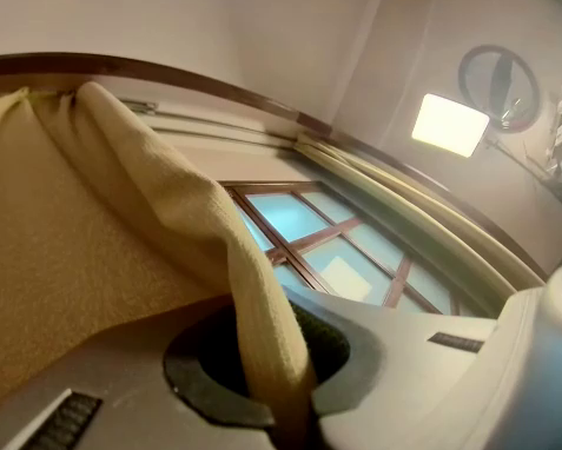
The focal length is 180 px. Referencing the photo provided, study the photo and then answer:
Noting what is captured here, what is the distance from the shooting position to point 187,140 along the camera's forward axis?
2.264ft

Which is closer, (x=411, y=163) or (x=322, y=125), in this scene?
(x=322, y=125)

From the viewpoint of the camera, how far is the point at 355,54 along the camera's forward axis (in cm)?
139.6

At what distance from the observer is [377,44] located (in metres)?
1.226

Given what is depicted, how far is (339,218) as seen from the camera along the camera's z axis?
70.6 cm

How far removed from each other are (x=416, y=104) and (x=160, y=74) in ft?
6.468

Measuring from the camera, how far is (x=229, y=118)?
75.7 centimetres

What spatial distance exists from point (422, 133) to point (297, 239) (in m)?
1.012

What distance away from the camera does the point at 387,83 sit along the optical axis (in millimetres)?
1327

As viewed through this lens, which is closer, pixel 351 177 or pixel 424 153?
pixel 351 177

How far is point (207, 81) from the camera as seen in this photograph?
48.0 centimetres

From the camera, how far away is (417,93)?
3.829 feet

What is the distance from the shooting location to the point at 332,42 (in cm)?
117.5

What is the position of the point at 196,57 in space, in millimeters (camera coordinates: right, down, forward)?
(-510, -999, 716)

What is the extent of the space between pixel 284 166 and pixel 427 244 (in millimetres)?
815

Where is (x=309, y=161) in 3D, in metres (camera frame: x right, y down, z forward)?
(0.196, -0.425, 1.151)

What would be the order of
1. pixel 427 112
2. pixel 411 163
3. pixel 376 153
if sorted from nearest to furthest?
pixel 427 112 < pixel 376 153 < pixel 411 163

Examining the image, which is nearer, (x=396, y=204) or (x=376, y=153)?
(x=396, y=204)

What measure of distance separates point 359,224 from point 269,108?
0.668 meters

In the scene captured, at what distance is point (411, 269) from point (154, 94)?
1.198 meters

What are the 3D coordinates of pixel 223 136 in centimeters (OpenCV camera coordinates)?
(-29.3, -44.7, 80.0)

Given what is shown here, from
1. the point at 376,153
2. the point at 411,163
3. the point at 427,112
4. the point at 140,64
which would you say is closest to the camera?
the point at 140,64

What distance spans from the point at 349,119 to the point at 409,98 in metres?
0.674
